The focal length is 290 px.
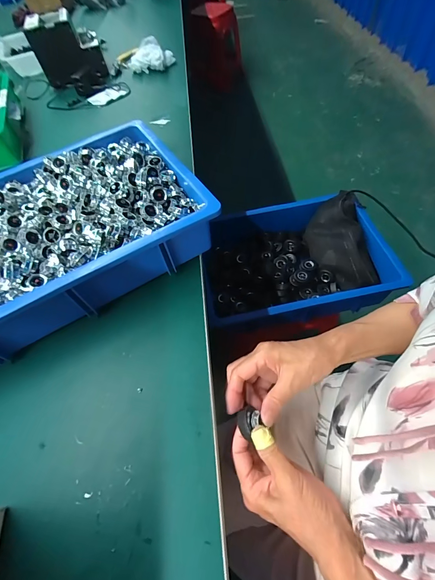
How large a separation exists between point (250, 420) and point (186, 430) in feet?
0.246

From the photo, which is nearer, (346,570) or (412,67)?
(346,570)

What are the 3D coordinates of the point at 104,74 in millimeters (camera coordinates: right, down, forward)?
(-330, -632, 838)

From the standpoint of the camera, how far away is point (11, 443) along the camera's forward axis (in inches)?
13.59

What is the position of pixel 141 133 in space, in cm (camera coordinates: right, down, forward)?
(-13.6, -28.0, 51.1)

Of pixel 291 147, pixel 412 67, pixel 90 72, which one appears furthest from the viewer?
pixel 412 67

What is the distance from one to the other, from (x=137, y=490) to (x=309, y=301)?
44.4 centimetres

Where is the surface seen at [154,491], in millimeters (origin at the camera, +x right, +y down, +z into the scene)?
(-66, 209, 302)

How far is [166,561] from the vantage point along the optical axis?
0.271 metres

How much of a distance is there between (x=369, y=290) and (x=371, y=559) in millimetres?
458

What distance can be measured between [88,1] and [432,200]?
5.866 ft

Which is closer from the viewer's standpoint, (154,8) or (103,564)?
(103,564)

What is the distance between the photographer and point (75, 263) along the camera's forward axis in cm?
35.4

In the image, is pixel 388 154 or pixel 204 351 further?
pixel 388 154

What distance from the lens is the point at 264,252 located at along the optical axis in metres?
0.752

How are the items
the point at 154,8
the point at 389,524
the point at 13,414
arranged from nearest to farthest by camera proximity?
the point at 389,524 → the point at 13,414 → the point at 154,8

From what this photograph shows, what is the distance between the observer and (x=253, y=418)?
336mm

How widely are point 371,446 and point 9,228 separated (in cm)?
51.4

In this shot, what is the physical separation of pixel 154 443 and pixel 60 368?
16.5cm

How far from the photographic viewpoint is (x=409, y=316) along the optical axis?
382 millimetres

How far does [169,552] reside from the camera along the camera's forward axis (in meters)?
0.274

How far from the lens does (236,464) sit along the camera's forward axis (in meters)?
0.324

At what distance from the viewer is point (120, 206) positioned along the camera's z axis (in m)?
0.387
